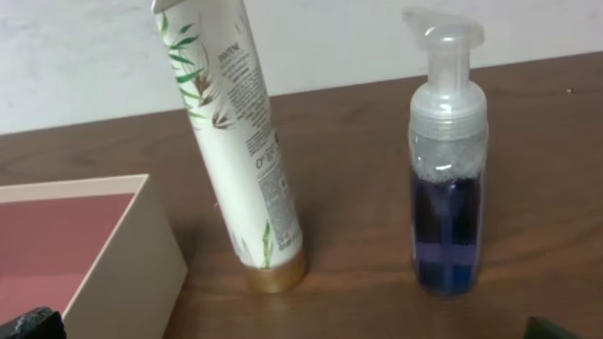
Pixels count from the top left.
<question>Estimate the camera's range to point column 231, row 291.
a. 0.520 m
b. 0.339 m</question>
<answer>b</answer>
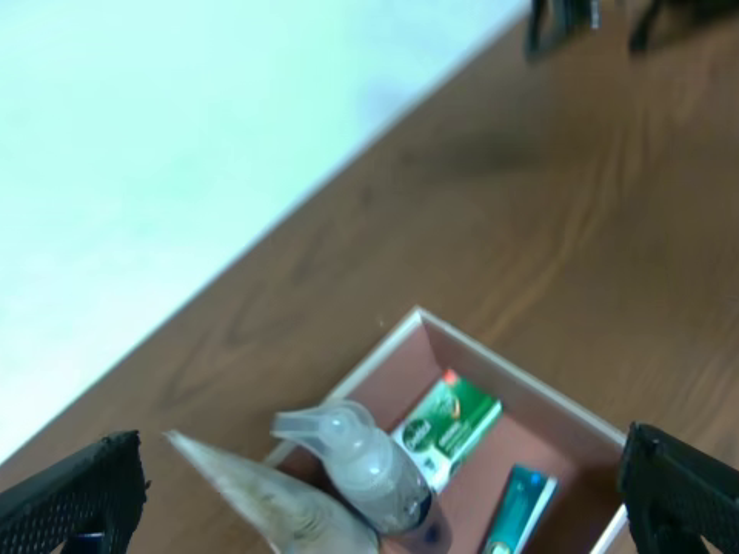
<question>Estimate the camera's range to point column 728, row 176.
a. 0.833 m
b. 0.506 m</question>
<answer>b</answer>
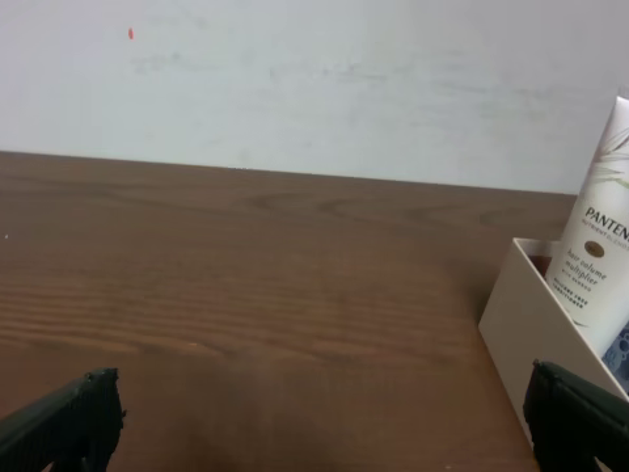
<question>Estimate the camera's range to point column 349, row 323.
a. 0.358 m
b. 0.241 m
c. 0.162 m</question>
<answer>a</answer>
